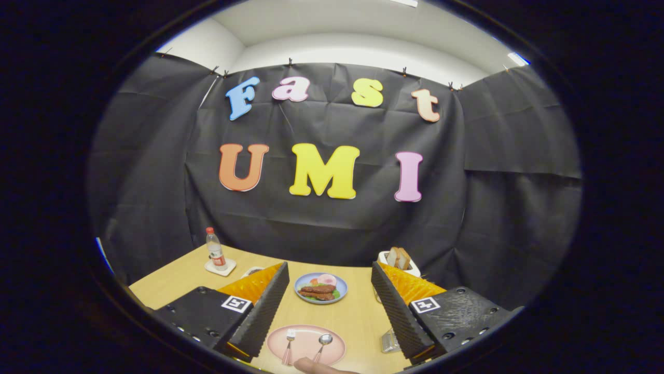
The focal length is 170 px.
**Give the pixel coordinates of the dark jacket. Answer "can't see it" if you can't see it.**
can't see it

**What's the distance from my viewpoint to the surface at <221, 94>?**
The camera is 32 inches from the surface at <221, 94>.

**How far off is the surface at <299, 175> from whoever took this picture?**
Maybe 33 inches.

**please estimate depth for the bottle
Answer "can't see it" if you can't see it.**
It's roughly 19 inches from the lens.

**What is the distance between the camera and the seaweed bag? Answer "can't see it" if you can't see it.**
can't see it

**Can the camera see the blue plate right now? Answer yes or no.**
Yes

